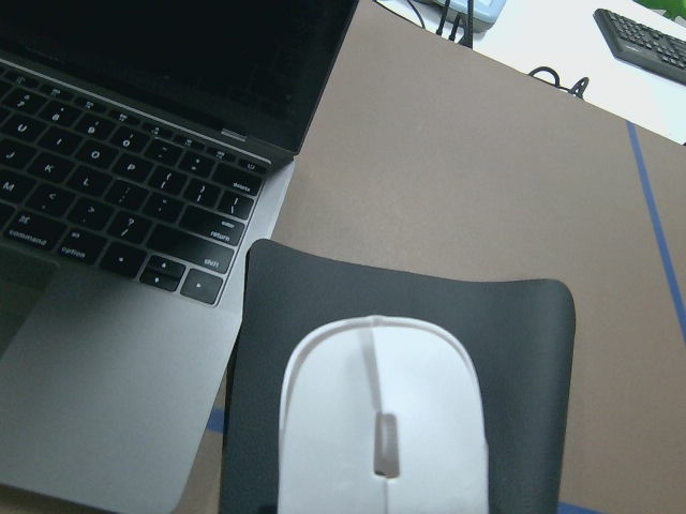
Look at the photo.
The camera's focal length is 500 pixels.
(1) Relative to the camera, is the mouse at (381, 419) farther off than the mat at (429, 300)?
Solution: No
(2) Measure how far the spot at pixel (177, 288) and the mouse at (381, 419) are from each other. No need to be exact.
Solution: ~14 cm
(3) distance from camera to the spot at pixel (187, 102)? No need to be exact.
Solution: ~29 cm
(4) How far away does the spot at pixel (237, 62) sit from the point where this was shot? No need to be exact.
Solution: ~25 cm
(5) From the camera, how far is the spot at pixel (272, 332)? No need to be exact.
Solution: ~25 cm
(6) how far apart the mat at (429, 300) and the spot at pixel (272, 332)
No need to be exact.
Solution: ~10 cm
